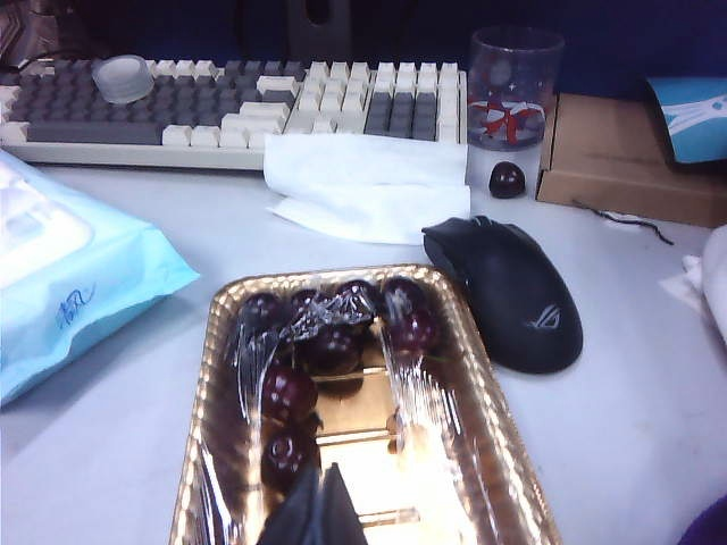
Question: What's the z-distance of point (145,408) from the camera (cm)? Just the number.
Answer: 25.5

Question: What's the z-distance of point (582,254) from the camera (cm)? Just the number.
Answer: 35.9

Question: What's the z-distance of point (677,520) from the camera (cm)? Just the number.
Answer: 21.3

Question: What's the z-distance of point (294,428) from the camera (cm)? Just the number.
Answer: 23.2

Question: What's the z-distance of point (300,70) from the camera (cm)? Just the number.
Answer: 48.4

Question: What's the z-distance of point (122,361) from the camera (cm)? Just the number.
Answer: 27.9

